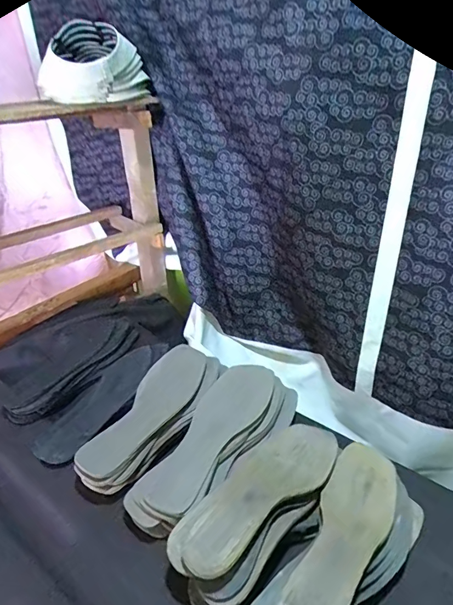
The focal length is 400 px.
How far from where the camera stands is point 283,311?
0.85 meters

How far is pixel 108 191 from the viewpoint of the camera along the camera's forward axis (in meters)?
1.06

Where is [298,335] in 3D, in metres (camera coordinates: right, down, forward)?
(0.153, 0.070, 0.850)

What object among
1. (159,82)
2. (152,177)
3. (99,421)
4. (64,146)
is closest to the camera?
(99,421)

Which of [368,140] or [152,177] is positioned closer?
[368,140]

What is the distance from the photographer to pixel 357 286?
65.3 centimetres

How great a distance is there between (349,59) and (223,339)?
0.55 m

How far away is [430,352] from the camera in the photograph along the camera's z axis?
24.24 inches

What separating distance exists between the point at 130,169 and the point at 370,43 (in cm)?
59.5

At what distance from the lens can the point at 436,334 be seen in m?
0.60

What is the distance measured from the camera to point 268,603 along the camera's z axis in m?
0.38

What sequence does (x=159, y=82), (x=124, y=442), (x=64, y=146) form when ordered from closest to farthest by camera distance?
(x=124, y=442)
(x=159, y=82)
(x=64, y=146)

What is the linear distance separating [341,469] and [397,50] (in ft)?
1.76

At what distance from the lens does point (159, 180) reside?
0.91 metres

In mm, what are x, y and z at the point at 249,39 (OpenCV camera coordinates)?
(37, -413, 630)

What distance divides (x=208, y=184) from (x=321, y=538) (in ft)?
2.03

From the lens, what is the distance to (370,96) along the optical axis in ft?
1.80

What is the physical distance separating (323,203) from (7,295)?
3.232 feet

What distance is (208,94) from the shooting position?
2.482ft

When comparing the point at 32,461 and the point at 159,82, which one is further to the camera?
the point at 159,82

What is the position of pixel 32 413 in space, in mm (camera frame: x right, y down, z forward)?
(-305, 174, 630)

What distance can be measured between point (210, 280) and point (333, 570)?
0.55 metres

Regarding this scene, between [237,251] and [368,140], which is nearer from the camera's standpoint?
[368,140]
